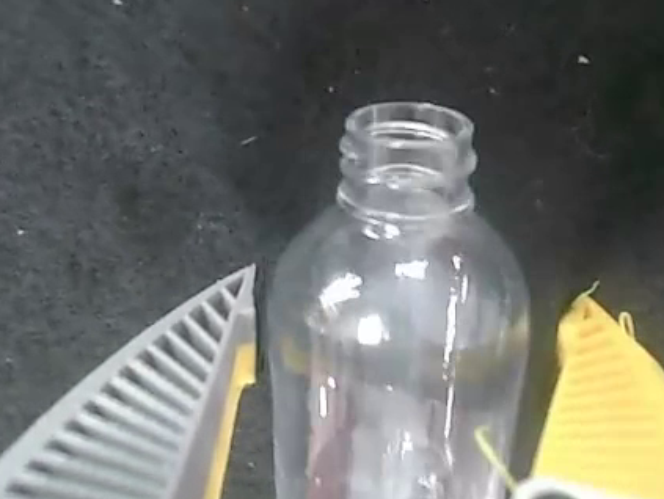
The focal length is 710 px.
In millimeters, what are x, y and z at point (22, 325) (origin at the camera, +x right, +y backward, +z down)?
(-63, -149, 15)

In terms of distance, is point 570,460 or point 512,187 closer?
point 570,460

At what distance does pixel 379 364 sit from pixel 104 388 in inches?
1.56

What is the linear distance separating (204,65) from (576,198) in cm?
7.1

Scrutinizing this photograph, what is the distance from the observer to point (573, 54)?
0.385ft

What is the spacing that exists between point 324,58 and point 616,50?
4.9 centimetres

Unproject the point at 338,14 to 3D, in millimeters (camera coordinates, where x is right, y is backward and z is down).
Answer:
(1, -116, -39)

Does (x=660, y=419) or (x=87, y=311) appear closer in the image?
(x=660, y=419)

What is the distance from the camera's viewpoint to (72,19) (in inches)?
4.69

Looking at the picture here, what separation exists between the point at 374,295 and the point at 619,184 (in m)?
0.052

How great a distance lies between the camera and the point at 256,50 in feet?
0.393

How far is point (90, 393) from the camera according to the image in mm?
99

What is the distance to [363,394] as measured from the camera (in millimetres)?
111

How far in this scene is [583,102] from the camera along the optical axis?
0.398 feet

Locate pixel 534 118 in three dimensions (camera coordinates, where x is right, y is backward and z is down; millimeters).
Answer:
(35, -123, -23)

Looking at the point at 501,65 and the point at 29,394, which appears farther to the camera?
the point at 29,394

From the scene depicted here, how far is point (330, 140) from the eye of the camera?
0.416 feet

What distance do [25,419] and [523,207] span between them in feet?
0.378

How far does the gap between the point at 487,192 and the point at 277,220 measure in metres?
0.039

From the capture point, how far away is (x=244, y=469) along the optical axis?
16.3 centimetres

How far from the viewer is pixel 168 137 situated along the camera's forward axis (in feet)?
0.420
